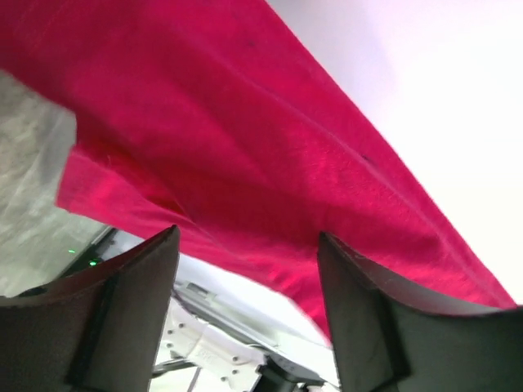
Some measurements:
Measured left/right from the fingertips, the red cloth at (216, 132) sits 0.6 inches left.
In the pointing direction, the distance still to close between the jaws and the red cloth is 1.5 inches.
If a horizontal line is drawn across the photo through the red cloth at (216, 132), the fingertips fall below it.
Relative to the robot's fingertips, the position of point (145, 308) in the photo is lower.
